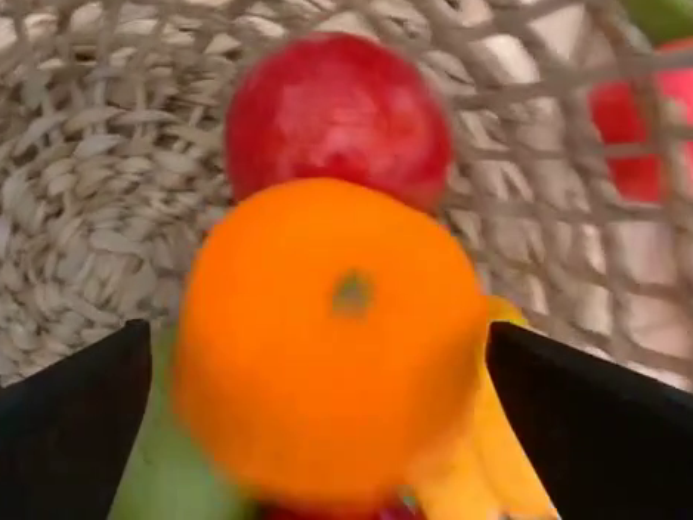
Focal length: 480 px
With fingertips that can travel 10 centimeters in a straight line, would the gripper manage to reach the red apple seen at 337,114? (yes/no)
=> Yes
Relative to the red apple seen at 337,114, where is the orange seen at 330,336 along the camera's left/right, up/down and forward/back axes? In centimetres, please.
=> left by 0.7, down by 6.0, back by 4.3
